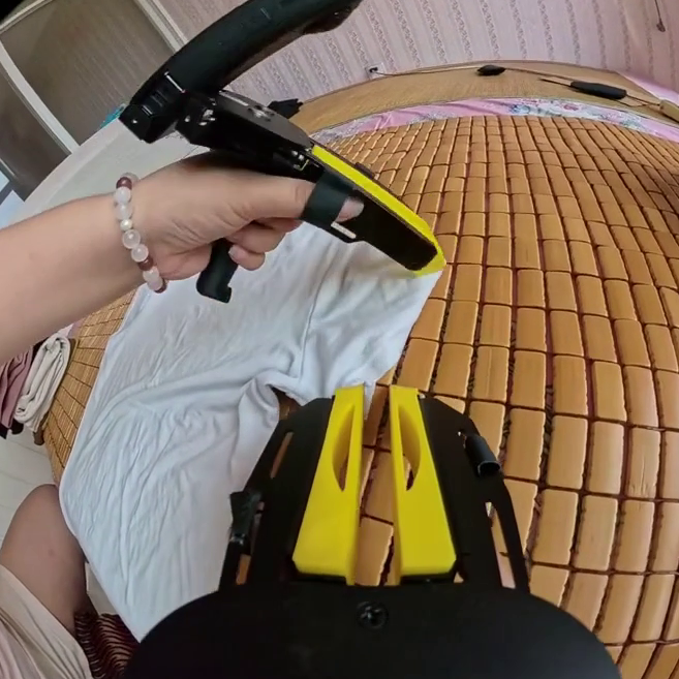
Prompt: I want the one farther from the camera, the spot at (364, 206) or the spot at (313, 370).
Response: The spot at (313, 370).

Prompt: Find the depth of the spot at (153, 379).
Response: About 335 millimetres.

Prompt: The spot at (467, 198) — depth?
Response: About 275 millimetres.

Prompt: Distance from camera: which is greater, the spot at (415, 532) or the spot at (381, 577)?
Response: The spot at (381, 577).

